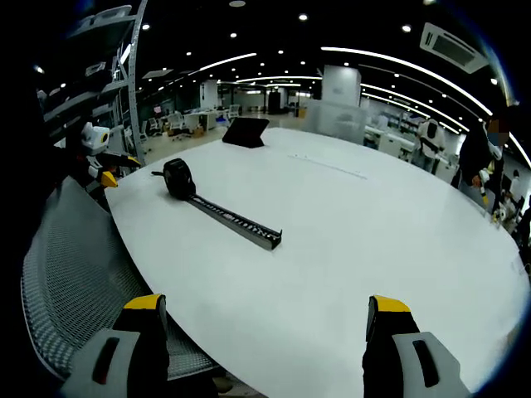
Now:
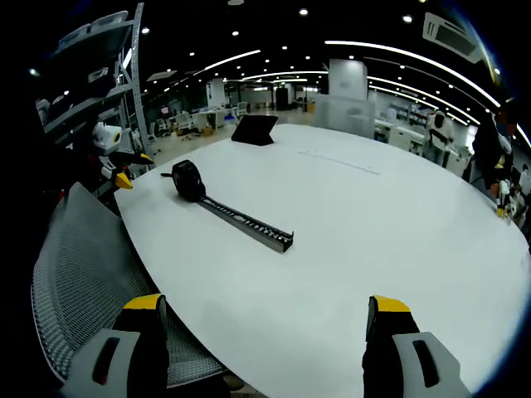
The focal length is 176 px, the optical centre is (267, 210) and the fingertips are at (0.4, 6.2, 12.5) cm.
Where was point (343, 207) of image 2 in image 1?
[332, 209]
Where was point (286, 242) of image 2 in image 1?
[274, 240]
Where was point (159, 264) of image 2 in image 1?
[150, 261]
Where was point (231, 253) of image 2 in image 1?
[221, 251]
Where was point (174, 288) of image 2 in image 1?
[166, 285]
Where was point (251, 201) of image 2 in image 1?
[241, 200]
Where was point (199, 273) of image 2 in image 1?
[189, 269]
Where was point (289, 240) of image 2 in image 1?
[277, 237]
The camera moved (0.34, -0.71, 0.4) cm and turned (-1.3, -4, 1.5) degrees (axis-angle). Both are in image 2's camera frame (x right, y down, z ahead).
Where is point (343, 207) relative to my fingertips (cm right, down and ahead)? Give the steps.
In image 1: (332, 209)
Lens distortion: small
Without the rotation = (332, 209) rotated by (1.3, 4, -1.5) degrees = (346, 203)
Parallax in y = 203 − 207 = -4 px, too small to triangulate
Depth ≈ 31.8 cm
Right of the camera ≈ 14.8 cm
Down from the camera ≈ -0.6 cm
From the fingertips = (right, down, depth) − fingertips = (14.8, -0.6, 31.8) − (0.4, 6.2, 12.5) = (14.4, -6.8, 19.3) cm
Would the fingertips close on that exact spot? no
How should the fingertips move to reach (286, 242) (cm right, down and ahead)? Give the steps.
In image 1: (274, 240)
Lens distortion: small
Without the rotation = (274, 240) rotated by (1.3, 4, -1.5) degrees = (287, 236)
Parallax in y = 236 − 242 = -6 px, too small to triangulate
Depth ≈ 24.6 cm
Right of the camera = (x − centre x) × depth ÷ focal length = (286 − 267) × 24.6 ÷ 176 = 2.7 cm
Down from the camera = (y − centre y) × depth ÷ focal length = (242 − 210) × 24.6 ÷ 176 = 4.5 cm
From the fingertips = (right, down, depth) − fingertips = (2.7, 4.5, 24.6) − (0.4, 6.2, 12.5) = (2.3, -1.7, 12.1) cm
Would the fingertips close on that exact spot? no
